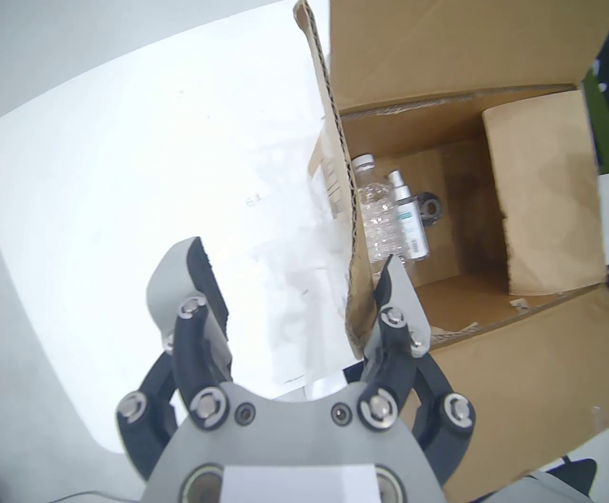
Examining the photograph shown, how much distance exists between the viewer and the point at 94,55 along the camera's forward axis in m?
0.32

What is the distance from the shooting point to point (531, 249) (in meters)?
0.23

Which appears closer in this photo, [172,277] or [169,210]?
[172,277]

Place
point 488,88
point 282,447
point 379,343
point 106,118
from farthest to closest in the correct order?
point 106,118 → point 488,88 → point 379,343 → point 282,447

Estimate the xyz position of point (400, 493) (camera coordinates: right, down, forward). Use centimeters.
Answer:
(2.2, 5.1, 4.4)

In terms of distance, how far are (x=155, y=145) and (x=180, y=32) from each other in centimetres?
18.1

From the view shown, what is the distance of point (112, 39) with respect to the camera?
1.040 feet

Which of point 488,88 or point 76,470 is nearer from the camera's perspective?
point 488,88

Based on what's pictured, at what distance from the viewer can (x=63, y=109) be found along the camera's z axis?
1.035ft

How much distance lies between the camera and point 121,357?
0.35 meters

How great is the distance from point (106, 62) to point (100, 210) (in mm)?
229

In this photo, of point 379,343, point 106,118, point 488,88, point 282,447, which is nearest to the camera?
point 282,447

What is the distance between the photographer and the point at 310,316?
0.37 meters

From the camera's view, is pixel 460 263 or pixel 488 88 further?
pixel 460 263

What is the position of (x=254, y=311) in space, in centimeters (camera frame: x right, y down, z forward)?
(-6.6, 9.3, 36.4)

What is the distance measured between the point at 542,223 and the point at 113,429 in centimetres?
67.1

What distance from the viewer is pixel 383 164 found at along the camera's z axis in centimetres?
33.7

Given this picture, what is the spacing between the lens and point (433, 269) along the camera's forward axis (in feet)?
1.17

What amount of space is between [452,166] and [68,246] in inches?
23.85

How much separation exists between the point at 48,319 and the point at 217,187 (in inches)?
13.61

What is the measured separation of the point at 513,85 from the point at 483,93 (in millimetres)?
34

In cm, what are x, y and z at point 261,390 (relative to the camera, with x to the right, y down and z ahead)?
(-5.8, 22.8, 37.2)

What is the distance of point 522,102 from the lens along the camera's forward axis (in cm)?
21.6
